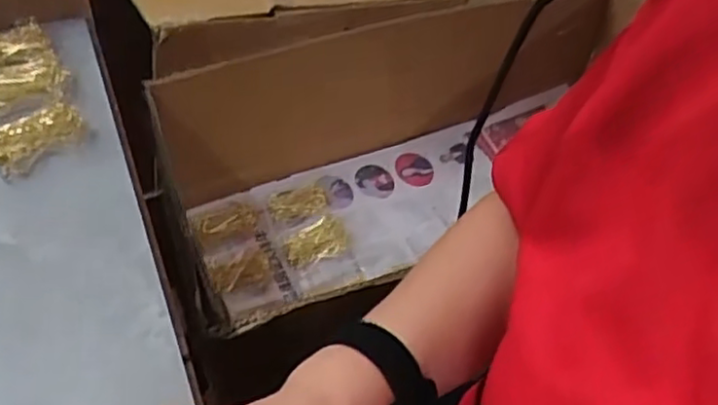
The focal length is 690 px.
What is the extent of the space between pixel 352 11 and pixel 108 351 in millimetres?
636

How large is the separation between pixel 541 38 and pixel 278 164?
1.243ft

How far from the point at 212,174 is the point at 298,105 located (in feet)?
0.43

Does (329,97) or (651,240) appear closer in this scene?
(651,240)

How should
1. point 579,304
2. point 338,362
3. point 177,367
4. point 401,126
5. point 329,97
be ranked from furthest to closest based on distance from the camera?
point 401,126
point 329,97
point 177,367
point 338,362
point 579,304

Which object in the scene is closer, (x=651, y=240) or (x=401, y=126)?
(x=651, y=240)

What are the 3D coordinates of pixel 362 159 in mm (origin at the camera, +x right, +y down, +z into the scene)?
(5, -57, 919)

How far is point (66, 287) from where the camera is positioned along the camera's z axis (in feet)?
1.45

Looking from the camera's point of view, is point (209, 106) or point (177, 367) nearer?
point (177, 367)

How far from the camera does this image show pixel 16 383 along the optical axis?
394mm

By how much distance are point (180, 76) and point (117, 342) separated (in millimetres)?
374

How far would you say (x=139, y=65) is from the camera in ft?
2.95

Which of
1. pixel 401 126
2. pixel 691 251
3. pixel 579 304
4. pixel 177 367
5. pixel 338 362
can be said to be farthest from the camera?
pixel 401 126

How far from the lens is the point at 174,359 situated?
0.41m

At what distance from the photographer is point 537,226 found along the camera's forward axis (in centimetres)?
30.8

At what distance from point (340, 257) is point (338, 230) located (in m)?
0.04

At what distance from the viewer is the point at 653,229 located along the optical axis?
25.8cm

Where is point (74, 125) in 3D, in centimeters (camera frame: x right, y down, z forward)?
(-21.9, -5.9, 53.2)

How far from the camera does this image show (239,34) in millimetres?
836

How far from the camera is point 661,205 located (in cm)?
25.9

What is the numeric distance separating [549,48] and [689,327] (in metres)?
0.74

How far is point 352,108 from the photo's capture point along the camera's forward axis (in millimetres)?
869

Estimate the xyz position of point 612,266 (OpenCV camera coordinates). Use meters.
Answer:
(0.097, 0.024, 0.265)
